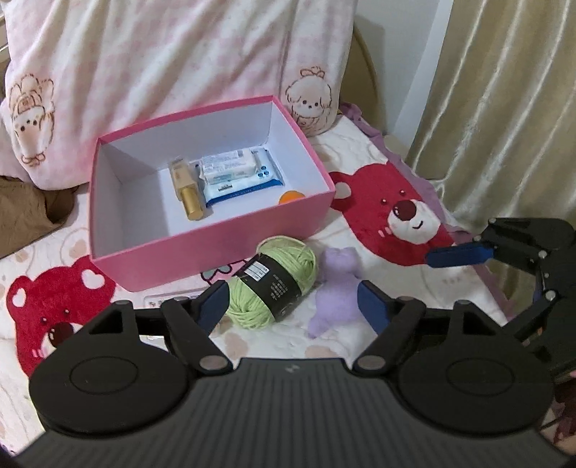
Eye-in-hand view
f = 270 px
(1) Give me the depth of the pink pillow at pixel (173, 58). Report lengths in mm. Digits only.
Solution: 310
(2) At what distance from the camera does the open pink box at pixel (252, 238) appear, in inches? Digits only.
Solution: 12.4
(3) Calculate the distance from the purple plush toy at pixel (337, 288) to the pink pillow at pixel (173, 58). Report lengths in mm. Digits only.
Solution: 391
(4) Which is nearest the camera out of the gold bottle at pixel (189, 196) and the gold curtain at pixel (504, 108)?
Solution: gold bottle
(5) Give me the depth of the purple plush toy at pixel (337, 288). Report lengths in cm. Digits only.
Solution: 31.8
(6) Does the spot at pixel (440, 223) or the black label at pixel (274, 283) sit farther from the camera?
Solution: spot at pixel (440, 223)
